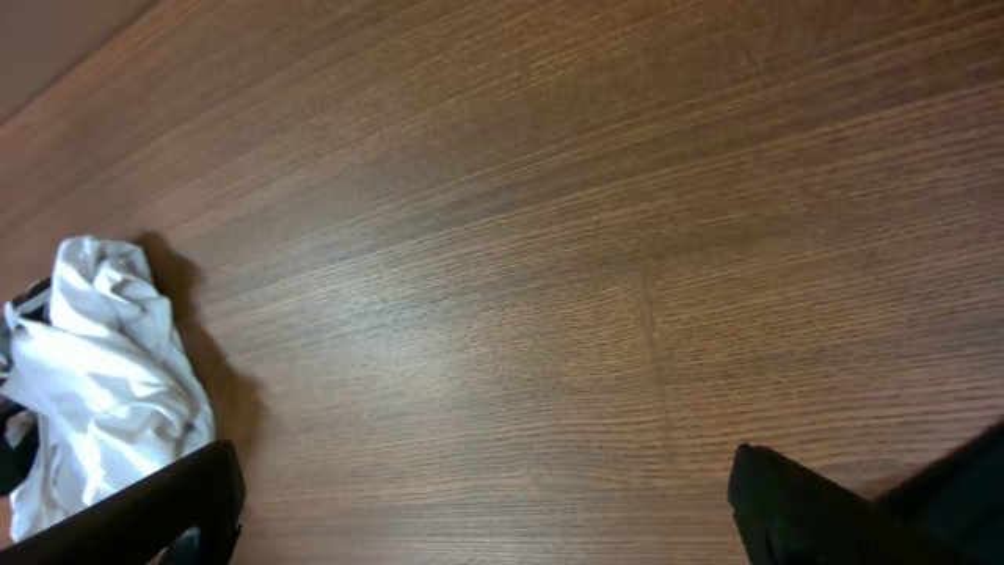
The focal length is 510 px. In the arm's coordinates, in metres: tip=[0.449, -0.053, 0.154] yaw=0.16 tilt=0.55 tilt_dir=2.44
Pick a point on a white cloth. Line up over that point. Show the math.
White cloth: at (102, 377)
Going straight down, the gripper lands at: (624, 346)
Error right in the picture ≈ -0.344 m
Error up in the picture ≈ -0.037 m
Picture right, in the arm's axes = (cos(yaw), sin(yaw)) = (cos(0.16), sin(0.16)) = (0.987, 0.159)
Picture up, in the arm's axes = (-sin(yaw), cos(yaw)) = (-0.159, 0.987)
Move = error right × picture right + error up × picture up = -0.344 × (0.987, 0.159) + (-0.037) × (-0.159, 0.987) = (-0.334, -0.091) m
New position = tip + move = (0.449, -0.053) + (-0.334, -0.091) = (0.115, -0.144) m
Length of the move = √((-0.334)² + (-0.091)²) = 0.346 m
Already lined up (within 0.02 m)? 0.346 ≥ 0.02, so no
